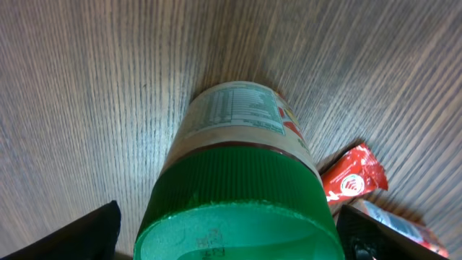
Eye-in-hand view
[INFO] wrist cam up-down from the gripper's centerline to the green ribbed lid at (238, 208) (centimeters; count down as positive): -3
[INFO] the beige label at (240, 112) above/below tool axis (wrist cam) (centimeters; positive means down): -4
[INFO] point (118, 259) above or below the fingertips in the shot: below
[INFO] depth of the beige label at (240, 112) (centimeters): 9
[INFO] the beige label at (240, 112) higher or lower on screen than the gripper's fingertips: higher
